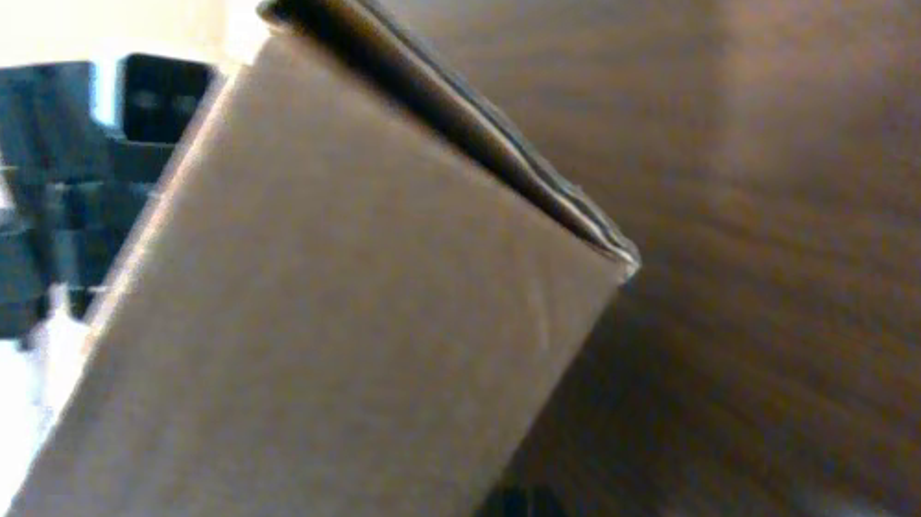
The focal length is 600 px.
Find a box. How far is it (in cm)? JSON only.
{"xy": [373, 270], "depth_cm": 5.2}
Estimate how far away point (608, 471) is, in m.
0.10
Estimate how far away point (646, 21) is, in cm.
6.4
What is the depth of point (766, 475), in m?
0.07
